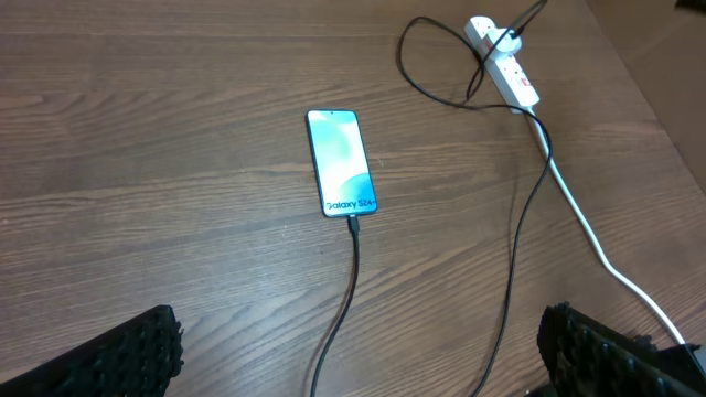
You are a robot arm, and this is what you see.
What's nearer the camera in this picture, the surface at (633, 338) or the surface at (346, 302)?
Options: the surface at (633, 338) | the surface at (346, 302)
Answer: the surface at (346, 302)
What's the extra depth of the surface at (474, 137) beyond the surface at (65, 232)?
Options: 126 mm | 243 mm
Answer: 243 mm
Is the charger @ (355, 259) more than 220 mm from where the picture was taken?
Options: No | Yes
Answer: Yes
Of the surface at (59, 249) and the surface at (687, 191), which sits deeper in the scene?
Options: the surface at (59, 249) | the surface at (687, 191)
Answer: the surface at (687, 191)
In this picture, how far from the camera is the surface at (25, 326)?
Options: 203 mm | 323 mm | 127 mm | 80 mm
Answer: 323 mm
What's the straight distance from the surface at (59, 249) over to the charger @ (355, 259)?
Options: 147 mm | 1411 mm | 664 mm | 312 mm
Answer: 312 mm
